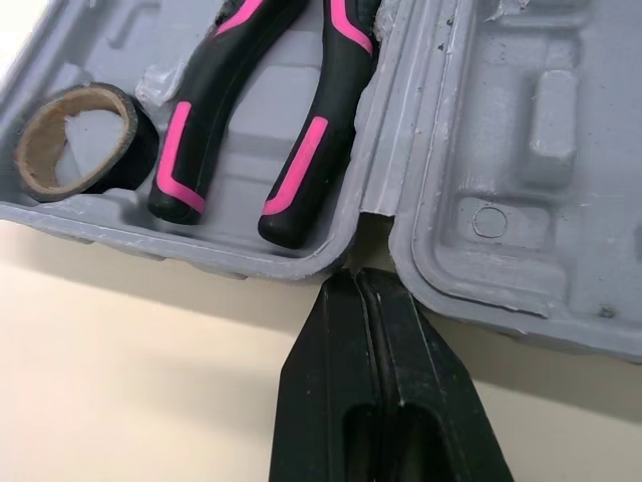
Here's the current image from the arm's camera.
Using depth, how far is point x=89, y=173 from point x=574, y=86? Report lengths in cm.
~13.0 cm.
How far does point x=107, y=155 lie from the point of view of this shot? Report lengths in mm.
~115 mm.
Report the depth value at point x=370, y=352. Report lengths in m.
~0.069 m.
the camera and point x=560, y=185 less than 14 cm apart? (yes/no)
Yes.
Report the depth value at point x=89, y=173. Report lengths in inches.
~4.5 in.
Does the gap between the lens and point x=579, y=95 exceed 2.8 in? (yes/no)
Yes.
